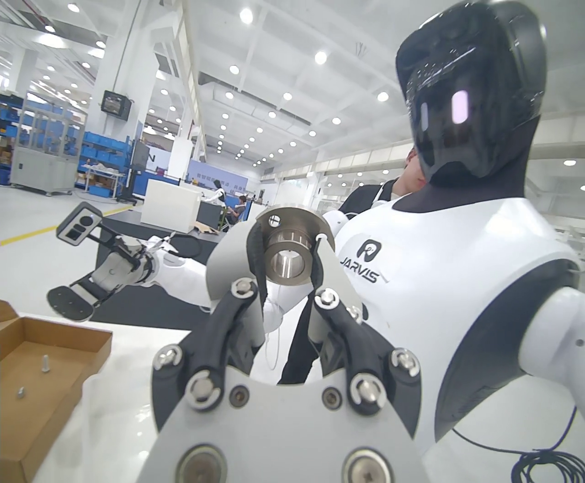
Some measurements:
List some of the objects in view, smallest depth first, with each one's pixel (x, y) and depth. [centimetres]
- small metal bolt: [364, 465]; 4.6 cm
- small metal bolt: [331, 397]; 6.0 cm
- small metal bolt: [239, 396]; 6.1 cm
- small metal bolt: [402, 358]; 7.1 cm
- small metal bolt: [243, 286]; 9.1 cm
- white humanoid robot: [429, 302]; 21.1 cm
- white box: [169, 206]; 119.1 cm
- blue storage bin: [90, 137]; 439.1 cm
- blue storage bin: [87, 151]; 449.6 cm
- blue storage bin: [103, 156]; 468.0 cm
- blue storage bin: [118, 160]; 485.4 cm
- blue storage bin: [101, 191]; 510.8 cm

